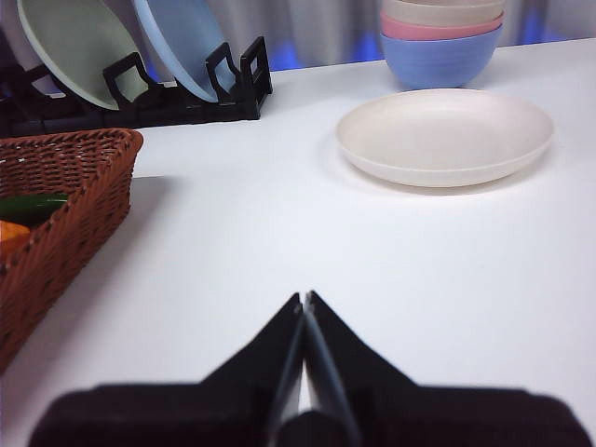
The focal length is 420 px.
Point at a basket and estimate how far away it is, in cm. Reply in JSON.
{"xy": [88, 165], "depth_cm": 39.7}
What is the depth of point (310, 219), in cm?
35.8
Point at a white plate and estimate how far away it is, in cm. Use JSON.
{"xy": [443, 137], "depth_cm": 44.8}
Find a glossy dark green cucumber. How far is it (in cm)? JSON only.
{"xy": [30, 209], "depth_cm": 35.1}
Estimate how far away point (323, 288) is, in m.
0.288
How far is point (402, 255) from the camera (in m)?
0.305
